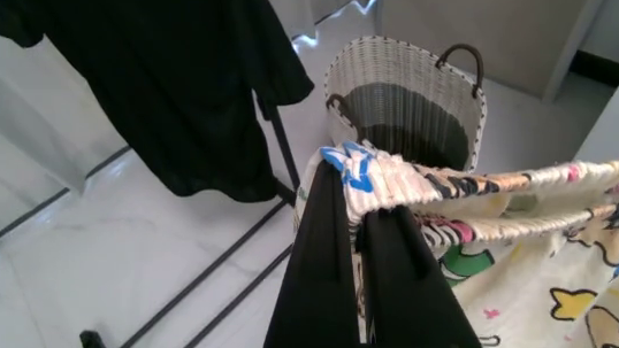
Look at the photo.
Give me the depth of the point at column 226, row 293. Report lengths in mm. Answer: Roughly 1113 mm from the viewpoint.
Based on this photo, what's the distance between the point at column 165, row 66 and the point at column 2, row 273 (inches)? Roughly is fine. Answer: Straight line: 45 in.
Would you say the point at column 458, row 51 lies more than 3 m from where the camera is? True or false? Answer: false
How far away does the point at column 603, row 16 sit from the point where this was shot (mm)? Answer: It's about 1204 mm away.
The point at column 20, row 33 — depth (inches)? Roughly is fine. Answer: Roughly 23 in from the viewpoint.
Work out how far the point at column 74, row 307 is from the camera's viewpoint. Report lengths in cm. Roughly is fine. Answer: The depth is 116 cm.
